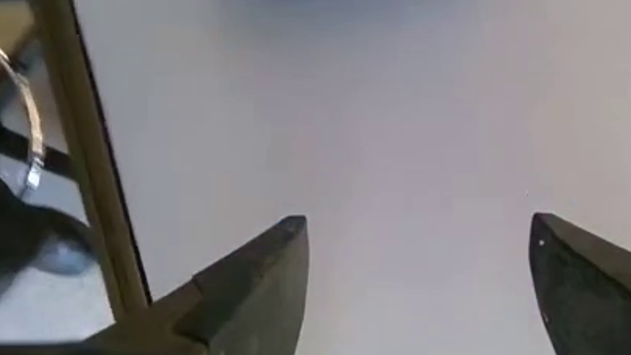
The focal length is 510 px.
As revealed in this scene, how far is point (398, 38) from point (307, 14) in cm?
4.3

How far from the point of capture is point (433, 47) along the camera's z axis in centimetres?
21.9

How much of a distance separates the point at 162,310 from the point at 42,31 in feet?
0.78

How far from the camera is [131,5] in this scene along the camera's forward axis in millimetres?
248

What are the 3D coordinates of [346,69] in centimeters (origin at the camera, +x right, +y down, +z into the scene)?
(1.5, -5.0, 22.9)

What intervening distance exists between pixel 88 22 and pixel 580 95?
0.767 ft

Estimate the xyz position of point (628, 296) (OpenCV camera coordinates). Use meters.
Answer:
(0.046, 0.018, 0.070)

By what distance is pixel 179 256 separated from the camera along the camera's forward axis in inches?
10.32

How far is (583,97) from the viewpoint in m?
0.21

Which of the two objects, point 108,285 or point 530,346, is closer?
point 530,346

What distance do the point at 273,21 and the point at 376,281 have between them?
131 mm

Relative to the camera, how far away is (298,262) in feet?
0.30

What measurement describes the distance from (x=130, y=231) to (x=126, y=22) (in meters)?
0.10

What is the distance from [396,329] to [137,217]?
0.14 meters

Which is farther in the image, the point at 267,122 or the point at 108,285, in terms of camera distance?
the point at 108,285

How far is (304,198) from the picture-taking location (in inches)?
9.56

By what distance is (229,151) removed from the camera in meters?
0.25

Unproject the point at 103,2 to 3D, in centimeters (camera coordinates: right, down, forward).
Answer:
(-10.1, -8.4, 25.1)

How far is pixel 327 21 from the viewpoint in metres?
0.23

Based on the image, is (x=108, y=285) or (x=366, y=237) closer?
(x=366, y=237)

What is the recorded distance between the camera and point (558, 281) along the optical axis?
0.10 metres
